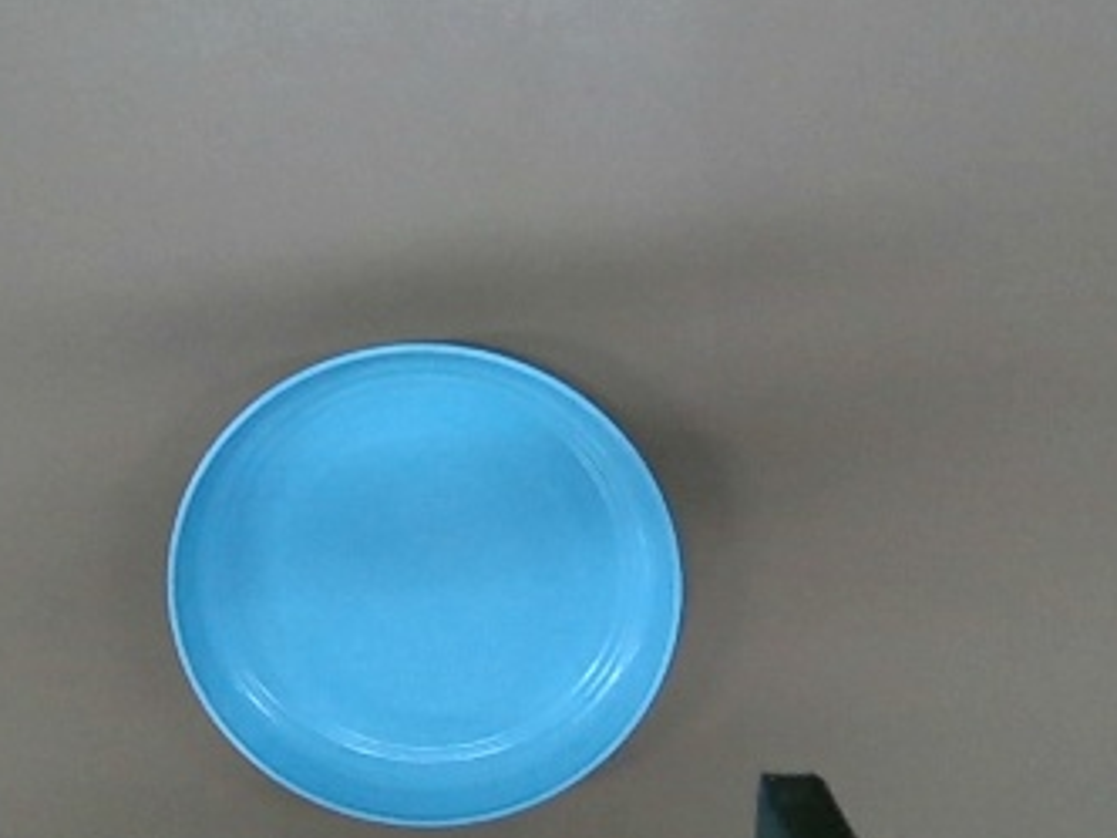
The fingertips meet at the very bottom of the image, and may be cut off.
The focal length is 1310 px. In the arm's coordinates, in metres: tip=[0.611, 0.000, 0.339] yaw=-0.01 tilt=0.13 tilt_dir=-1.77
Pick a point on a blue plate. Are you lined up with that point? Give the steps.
Blue plate: at (425, 587)
Spot straight below the gripper: (452, 282)
Offset right in the image ≈ -0.012 m
Offset up in the image ≈ -0.121 m
Image right, in the arm's axes = (cos(yaw), sin(yaw)) = (cos(-0.01), sin(-0.01)) = (1.000, -0.010)
Image up, in the arm's axes = (-sin(yaw), cos(yaw)) = (0.010, 1.000)
Move = offset right × image right + offset up × image up = -0.012 × (1.000, -0.010) + (-0.121) × (0.010, 1.000) = (-0.013, -0.121) m
Target = tip + move = (0.611, 0.000) + (-0.013, -0.121) = (0.598, -0.121) m
Distance to move = √((-0.013)² + (-0.121)²) = 0.122 m
Lined up (within 0.02 m)? 0.122 ≥ 0.02, so no
